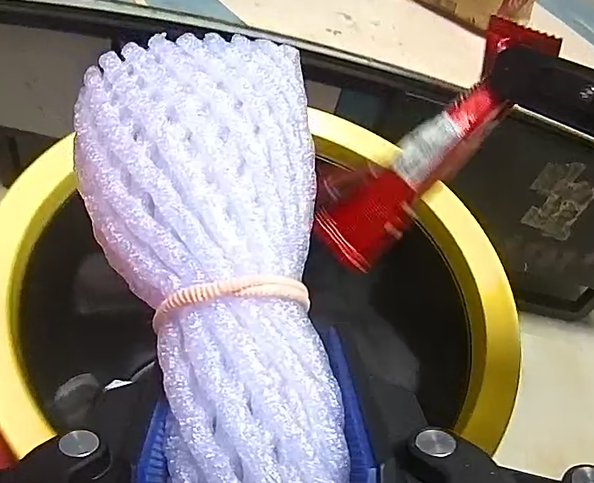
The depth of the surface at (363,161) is 32.2 cm.
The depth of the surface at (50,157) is 25.5 cm.
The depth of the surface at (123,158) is 10.0 cm.
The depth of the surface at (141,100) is 10.5 cm.
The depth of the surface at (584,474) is 6.9 cm.
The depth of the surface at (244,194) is 10.0 cm.
